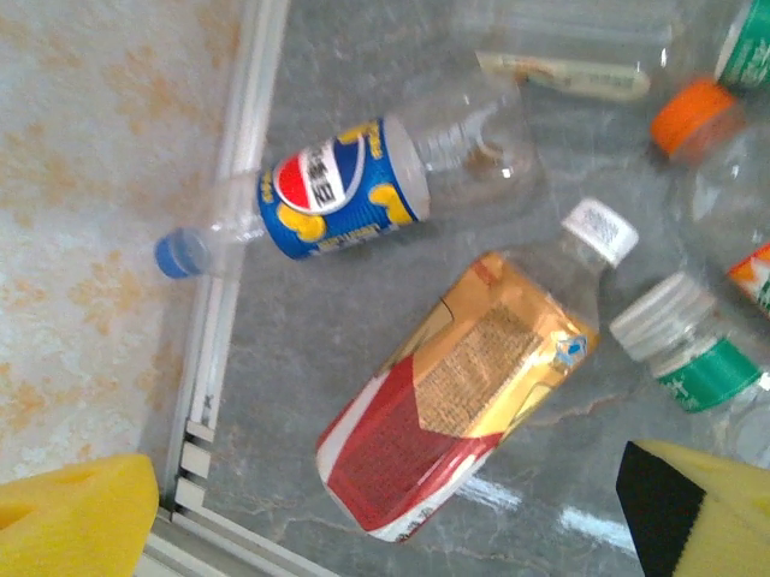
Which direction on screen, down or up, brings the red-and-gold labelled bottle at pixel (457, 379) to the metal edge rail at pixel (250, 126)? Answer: up
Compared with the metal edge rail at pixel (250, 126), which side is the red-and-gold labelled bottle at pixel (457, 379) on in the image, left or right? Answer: right
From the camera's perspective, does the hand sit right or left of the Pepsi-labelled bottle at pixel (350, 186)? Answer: right
